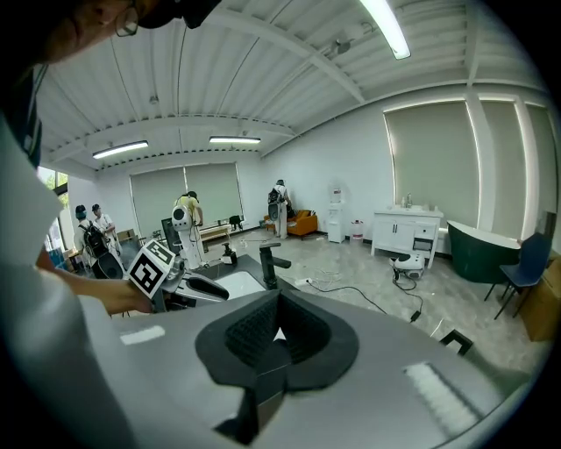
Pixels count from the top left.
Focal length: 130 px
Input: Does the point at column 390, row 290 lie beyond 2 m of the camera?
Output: No.
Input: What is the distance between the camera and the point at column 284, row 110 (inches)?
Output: 88.9 in.
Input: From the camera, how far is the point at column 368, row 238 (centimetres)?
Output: 248.0 cm.
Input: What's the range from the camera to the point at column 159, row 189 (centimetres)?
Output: 319.1 cm.
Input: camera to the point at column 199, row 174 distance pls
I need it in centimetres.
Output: 379.4 cm.
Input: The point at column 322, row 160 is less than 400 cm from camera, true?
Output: Yes.
